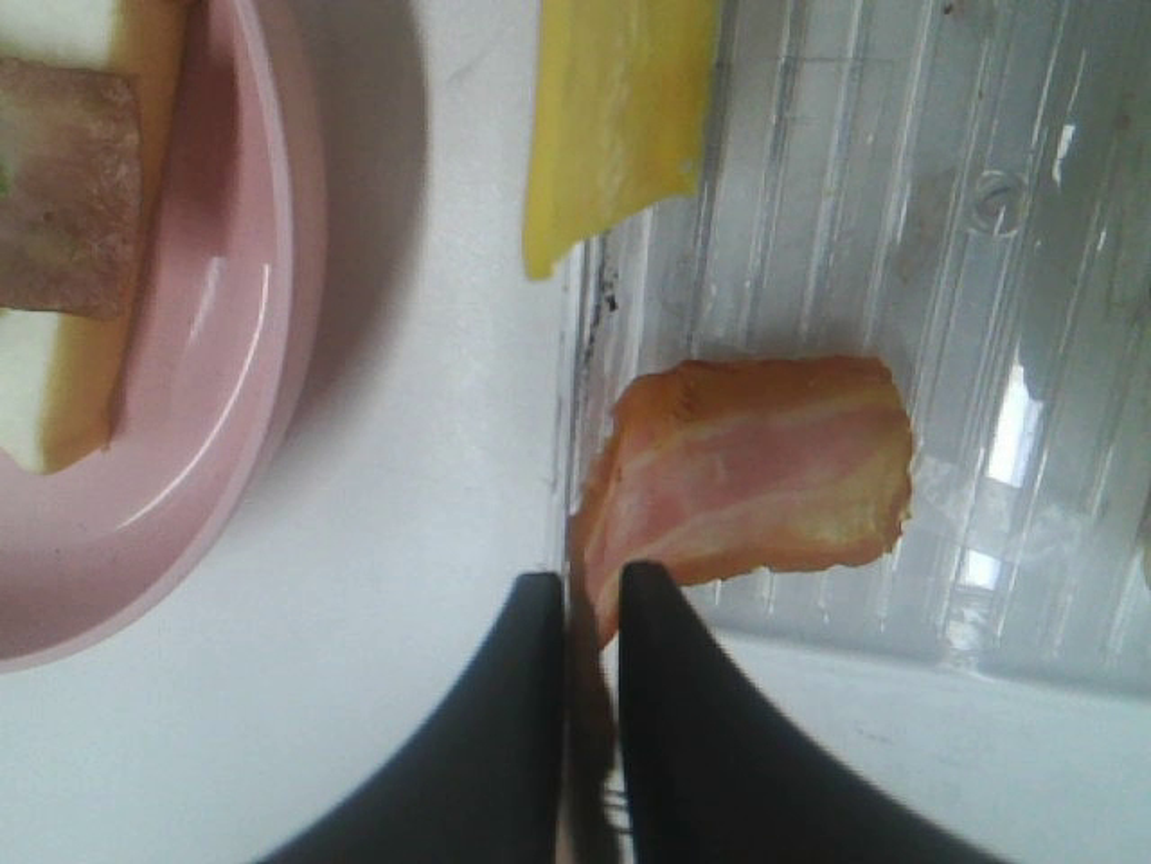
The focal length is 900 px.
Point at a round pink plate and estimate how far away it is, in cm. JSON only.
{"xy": [101, 535], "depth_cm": 20.2}
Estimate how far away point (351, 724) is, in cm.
21.6
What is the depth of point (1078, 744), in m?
0.187
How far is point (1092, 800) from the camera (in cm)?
19.0
